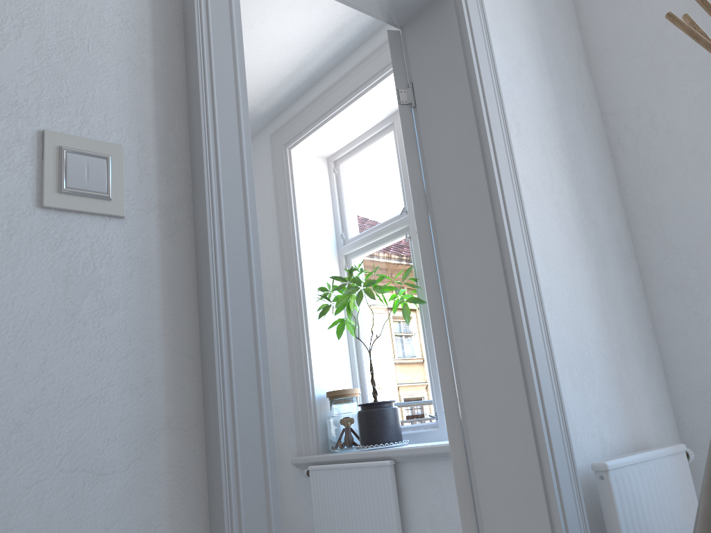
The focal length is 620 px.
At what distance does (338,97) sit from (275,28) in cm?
53

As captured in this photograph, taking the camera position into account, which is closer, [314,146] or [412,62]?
[412,62]

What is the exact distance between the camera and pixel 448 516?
2.72m

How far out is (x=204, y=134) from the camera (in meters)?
1.09

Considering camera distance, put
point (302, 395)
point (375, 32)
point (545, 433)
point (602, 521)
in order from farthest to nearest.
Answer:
point (302, 395) > point (375, 32) > point (602, 521) > point (545, 433)

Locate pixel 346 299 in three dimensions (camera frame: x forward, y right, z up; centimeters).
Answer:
(348, -5, -16)

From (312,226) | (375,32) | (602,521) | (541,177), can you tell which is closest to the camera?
(602,521)

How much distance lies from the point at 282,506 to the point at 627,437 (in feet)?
8.08

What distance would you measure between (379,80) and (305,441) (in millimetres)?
2072

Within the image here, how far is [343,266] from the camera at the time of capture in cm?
394

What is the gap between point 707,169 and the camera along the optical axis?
6.56ft

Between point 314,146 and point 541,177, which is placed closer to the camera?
point 541,177

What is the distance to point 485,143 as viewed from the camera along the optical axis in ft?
5.52

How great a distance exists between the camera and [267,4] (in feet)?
10.0

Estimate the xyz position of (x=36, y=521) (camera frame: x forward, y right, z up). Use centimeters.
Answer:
(81, -42, -33)

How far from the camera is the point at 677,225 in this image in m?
2.06

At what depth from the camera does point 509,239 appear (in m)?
1.61

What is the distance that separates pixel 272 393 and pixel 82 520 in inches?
121

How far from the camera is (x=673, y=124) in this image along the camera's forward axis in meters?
2.10

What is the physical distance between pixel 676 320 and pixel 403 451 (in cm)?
137

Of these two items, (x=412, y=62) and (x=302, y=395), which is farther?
(x=302, y=395)

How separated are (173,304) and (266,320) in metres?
3.02

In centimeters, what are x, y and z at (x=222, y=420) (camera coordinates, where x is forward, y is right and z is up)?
(96, -21, -23)
